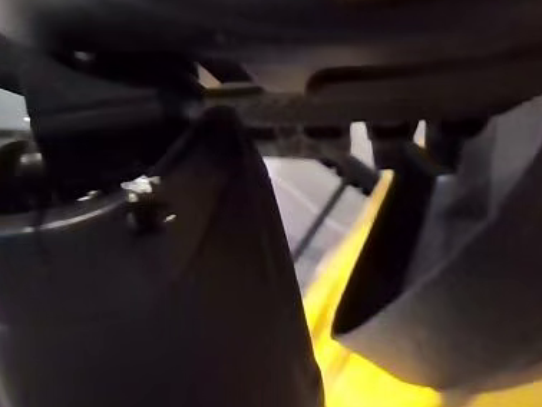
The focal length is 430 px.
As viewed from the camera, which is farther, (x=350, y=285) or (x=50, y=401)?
(x=350, y=285)

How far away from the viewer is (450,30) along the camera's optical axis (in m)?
0.05

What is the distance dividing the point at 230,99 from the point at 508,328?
0.12m

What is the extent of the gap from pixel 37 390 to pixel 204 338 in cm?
2.2

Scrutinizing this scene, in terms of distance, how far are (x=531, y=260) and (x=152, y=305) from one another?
0.12m

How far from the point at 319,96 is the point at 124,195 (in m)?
0.03

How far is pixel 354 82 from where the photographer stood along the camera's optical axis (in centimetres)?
6.4

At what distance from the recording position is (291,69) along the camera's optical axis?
2.33 inches

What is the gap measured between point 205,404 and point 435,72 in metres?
0.06

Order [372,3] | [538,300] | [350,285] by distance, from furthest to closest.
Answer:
[350,285] > [538,300] > [372,3]

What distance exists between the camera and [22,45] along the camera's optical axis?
0.07 meters

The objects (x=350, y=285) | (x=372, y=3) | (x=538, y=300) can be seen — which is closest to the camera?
(x=372, y=3)

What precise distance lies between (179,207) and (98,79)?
22 mm

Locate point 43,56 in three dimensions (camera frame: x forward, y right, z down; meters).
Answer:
(0.065, -0.032, -0.021)

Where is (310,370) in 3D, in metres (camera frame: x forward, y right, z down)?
(0.081, 0.007, 0.030)

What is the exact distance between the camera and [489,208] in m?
0.17

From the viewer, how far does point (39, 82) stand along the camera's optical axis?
0.06 metres

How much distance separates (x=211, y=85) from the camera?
7.0 cm

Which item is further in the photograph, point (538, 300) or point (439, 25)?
point (538, 300)

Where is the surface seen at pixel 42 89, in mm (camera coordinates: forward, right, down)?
(63, -32, -16)

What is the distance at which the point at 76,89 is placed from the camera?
63 millimetres

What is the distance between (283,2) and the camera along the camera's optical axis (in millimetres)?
50
